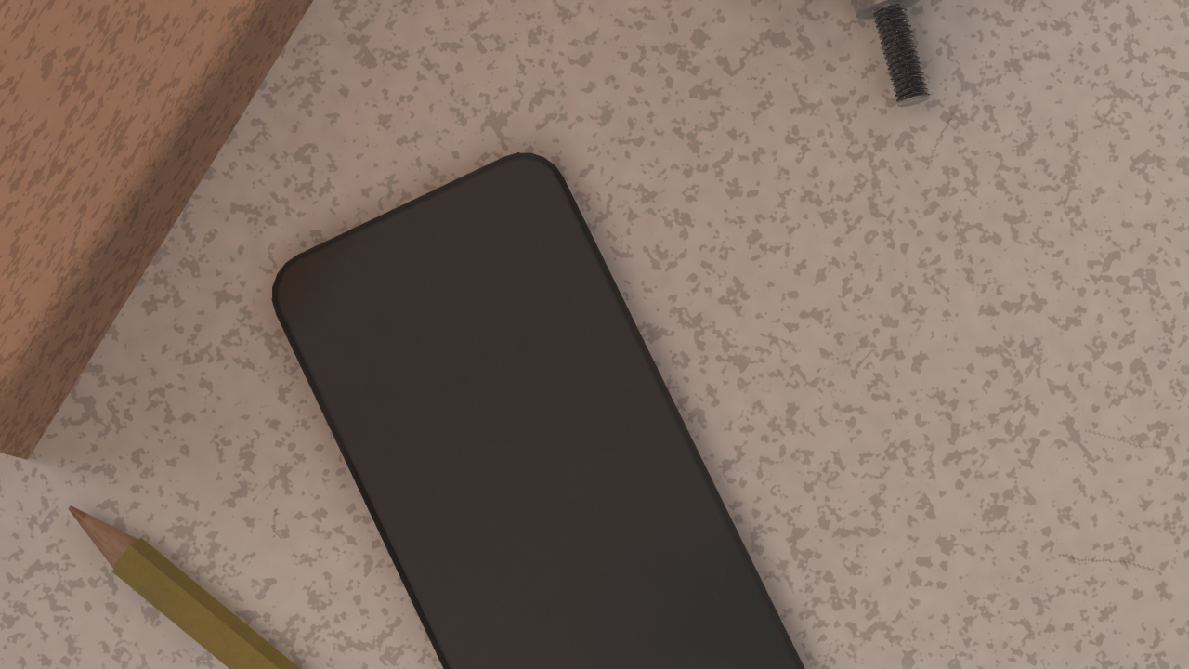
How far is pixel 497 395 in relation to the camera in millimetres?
507

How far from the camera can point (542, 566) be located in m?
0.503

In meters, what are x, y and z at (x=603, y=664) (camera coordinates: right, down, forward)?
(0.002, 0.073, 0.500)

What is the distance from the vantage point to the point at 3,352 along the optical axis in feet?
1.483

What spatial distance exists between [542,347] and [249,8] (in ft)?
0.326

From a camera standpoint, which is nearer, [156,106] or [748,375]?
[156,106]

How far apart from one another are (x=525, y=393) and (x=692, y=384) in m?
0.039

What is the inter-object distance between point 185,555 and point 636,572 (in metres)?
0.103

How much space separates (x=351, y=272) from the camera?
511 millimetres

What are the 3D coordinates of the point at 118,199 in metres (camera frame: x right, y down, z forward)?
(-0.099, -0.028, 0.468)

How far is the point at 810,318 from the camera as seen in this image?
518 millimetres

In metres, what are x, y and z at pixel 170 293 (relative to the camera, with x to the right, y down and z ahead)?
(-0.098, -0.010, 0.518)

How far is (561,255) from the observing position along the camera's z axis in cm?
51.1

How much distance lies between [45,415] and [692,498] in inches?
5.78

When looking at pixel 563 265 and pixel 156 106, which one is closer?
pixel 156 106

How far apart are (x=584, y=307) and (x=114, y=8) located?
14.6 centimetres

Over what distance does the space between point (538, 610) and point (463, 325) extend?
6.6 cm

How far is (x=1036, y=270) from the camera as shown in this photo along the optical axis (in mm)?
520

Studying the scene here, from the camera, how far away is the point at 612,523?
50.4cm

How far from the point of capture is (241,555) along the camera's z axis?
0.511m
